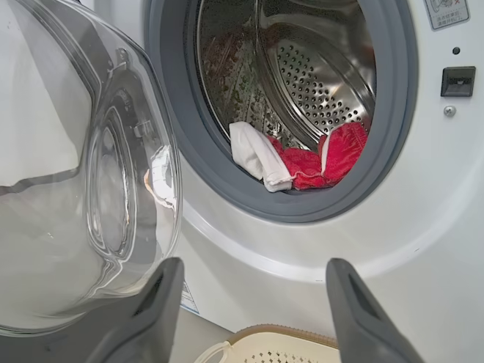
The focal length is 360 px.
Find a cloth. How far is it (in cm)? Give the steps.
Pixel: (254, 154)
Edges: (247, 171), (271, 143)
Size in pixels = sqrt((271 - 247)^2 + (171 - 143)^2) = 37 px
Actual size: about 5.3 cm
Distance = focal length * actual size / size in pixels = 360 * 5.3 / 37 = 51.6 cm
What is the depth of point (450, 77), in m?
0.276
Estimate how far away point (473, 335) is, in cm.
35.8
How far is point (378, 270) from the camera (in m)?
0.393
